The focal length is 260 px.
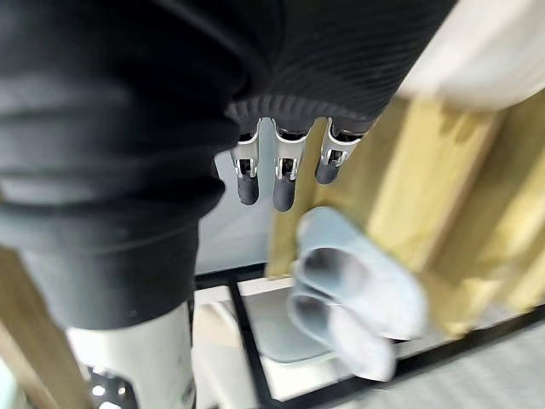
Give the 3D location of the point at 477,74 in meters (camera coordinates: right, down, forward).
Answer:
(0.130, -0.086, 0.154)

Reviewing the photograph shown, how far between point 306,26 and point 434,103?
20.0 cm

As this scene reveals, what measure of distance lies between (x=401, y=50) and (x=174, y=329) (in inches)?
3.39

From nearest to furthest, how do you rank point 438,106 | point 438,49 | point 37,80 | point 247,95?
point 37,80 < point 247,95 < point 438,49 < point 438,106

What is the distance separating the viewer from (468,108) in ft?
0.635

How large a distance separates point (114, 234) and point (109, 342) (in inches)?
0.95

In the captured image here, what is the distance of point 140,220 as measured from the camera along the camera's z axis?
0.047m

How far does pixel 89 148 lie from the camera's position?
0.040 metres

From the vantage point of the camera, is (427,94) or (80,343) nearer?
(80,343)

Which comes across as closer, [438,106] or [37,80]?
[37,80]

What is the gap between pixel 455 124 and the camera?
0.216 m

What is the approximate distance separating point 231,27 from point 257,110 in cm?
2.9

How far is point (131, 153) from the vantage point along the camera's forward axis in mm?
43

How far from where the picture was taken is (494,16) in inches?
4.82

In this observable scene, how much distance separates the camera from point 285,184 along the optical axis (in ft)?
0.551

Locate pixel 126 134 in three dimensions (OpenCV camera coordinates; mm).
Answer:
(-22, -13, 41)

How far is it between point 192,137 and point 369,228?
0.278 meters

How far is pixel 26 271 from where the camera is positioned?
0.737 feet

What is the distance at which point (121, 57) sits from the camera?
0.037 meters

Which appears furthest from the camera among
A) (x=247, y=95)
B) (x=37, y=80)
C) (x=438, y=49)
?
(x=438, y=49)

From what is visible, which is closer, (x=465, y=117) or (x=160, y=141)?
(x=160, y=141)

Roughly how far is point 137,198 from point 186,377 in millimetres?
50

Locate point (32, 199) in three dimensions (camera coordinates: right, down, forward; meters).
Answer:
(-0.040, -0.003, 0.043)
